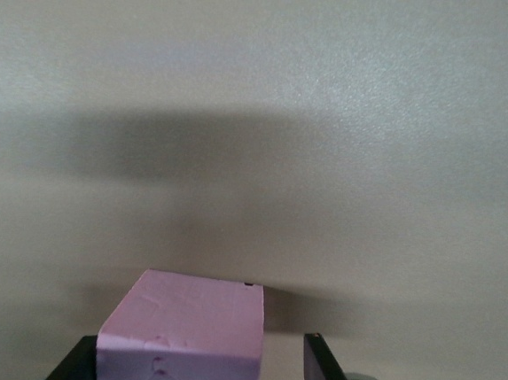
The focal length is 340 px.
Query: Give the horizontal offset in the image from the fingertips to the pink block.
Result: Looks like 0.6 centimetres to the left.
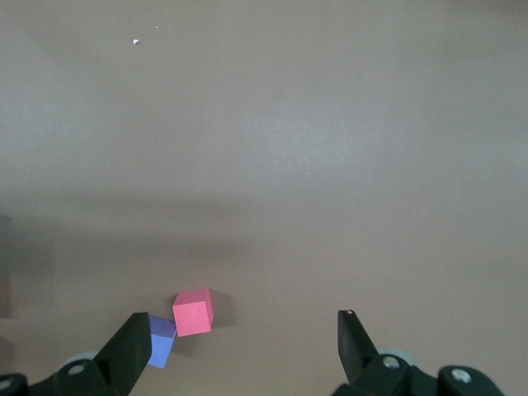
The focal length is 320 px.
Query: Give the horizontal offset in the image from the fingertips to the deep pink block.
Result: Looks like 11.7 centimetres to the left.
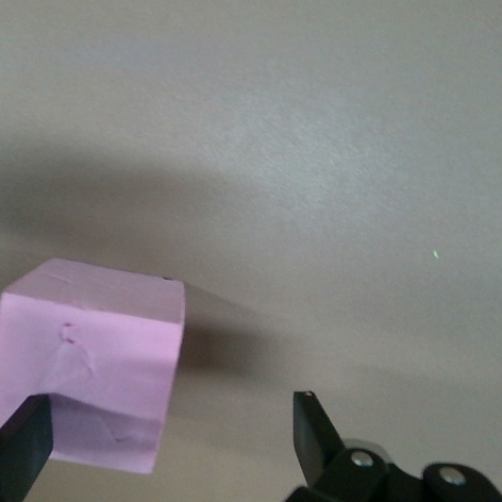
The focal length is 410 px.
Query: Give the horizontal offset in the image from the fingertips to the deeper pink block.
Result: Looks like 2.7 centimetres to the left.
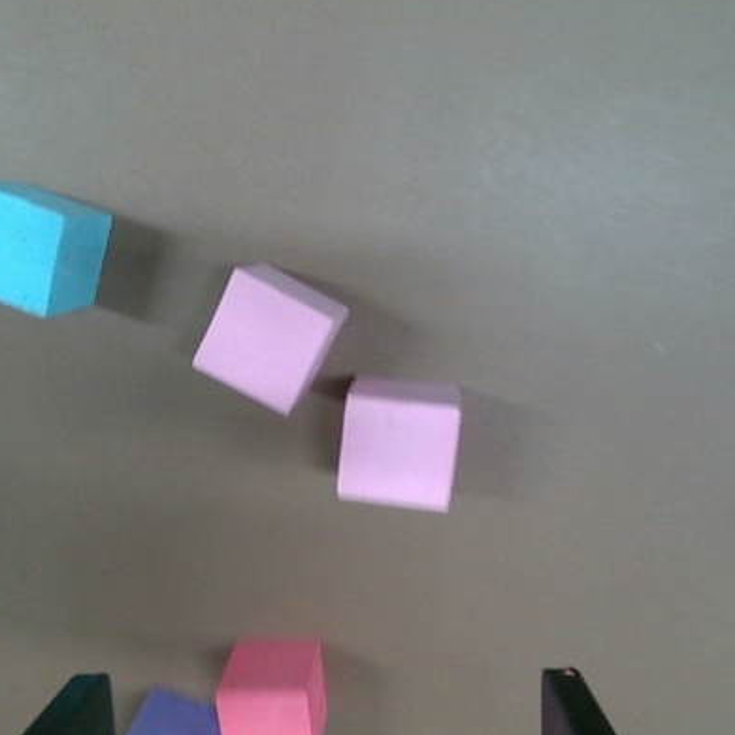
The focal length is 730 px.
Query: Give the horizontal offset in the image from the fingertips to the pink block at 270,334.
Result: Looks like 4.4 centimetres to the left.
